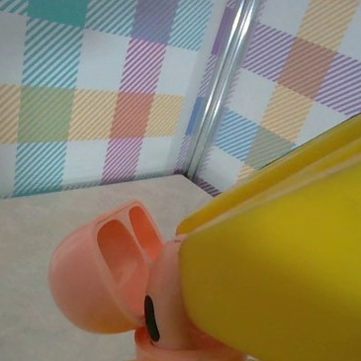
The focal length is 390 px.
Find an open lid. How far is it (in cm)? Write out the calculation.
Pixel: (103, 272)
Endpoints: (86, 224), (137, 326)
Span in the image = sqrt((137 - 86)^2 + (326 - 224)^2) = 114 px
Real span: about 1.9 cm
Distance = focal length * real span / span in the image = 390 * 1.9 / 114 = 6.5 cm
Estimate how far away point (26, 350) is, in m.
0.387
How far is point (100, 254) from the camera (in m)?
0.061
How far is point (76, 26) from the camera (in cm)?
55.1
